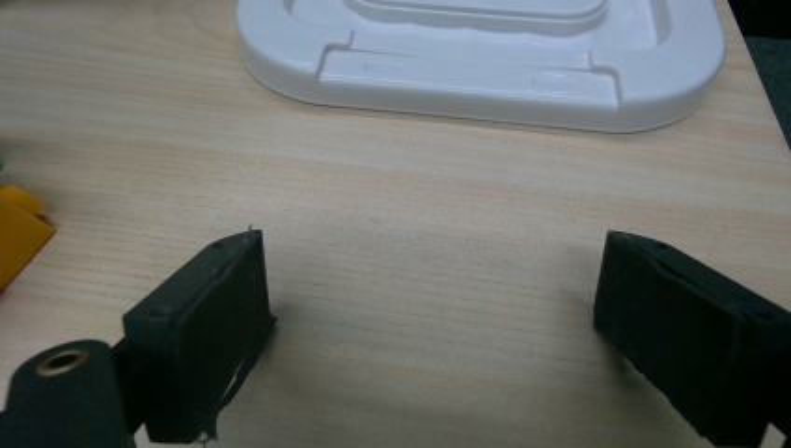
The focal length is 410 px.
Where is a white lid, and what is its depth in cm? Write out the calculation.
Position in the image: (485, 56)
Endpoints: (247, 66), (721, 66)
Span in pixels = 721 - 247 = 474 px
Physical span ≈ 15.1 cm
Distance = focal length * physical span / span in pixels = 410 * 15.1 / 474 = 13.1 cm
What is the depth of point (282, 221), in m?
0.114
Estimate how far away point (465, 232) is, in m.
0.112
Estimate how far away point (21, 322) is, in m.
0.100
